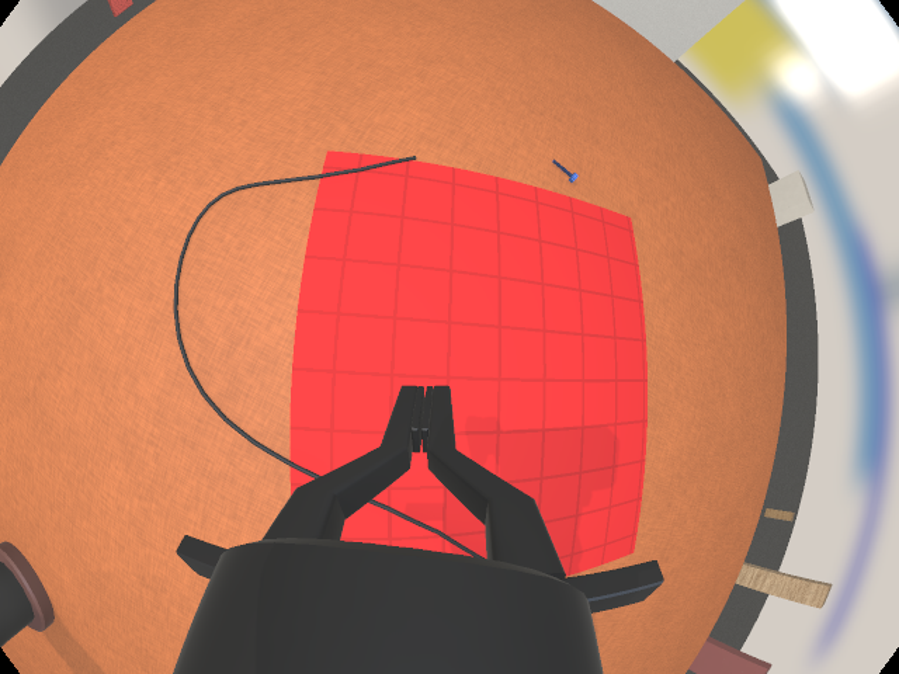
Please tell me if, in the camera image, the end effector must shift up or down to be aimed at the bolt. Up.
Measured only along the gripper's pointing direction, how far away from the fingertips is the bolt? 19.8 centimetres.
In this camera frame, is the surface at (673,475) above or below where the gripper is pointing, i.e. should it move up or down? Down.
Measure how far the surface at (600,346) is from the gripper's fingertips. 17.9 centimetres.
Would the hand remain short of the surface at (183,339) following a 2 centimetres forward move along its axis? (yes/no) Yes.
